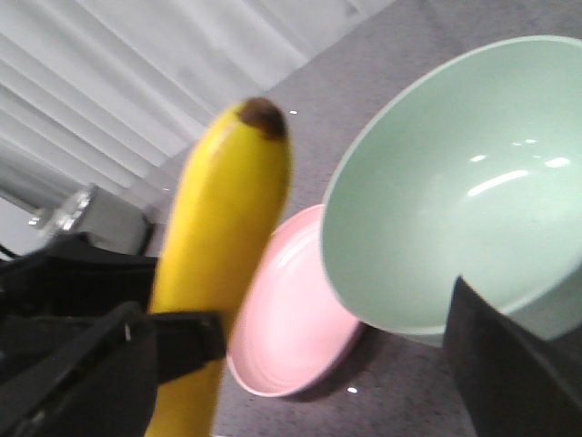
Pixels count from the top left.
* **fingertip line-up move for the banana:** 23 mm to the left; 20 mm up.
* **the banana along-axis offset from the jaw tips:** 49 mm.
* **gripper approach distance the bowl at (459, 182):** 238 mm.
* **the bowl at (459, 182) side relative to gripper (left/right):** Right.
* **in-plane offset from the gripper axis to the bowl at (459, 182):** 129 mm to the right; 33 mm down.
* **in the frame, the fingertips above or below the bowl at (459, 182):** Below.
